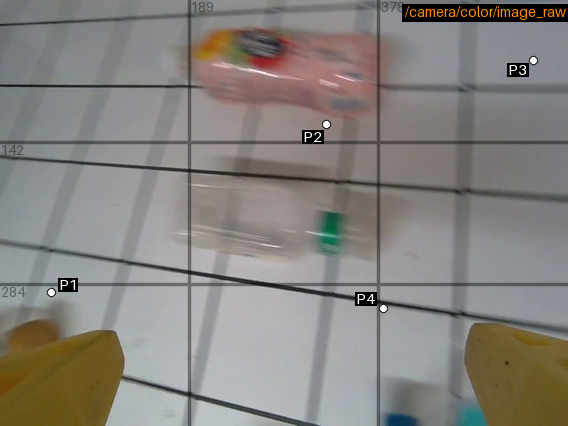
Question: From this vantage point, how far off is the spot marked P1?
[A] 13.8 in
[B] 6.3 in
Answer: A

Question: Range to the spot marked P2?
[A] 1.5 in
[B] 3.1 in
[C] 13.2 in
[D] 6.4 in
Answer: C

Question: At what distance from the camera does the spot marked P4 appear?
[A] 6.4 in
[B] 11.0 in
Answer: B

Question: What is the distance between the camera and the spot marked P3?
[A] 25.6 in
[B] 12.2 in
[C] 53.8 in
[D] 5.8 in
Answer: B

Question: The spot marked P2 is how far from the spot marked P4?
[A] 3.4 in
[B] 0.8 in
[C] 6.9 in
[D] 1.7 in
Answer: C

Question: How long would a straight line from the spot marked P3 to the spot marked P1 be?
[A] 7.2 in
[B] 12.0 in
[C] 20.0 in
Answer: C

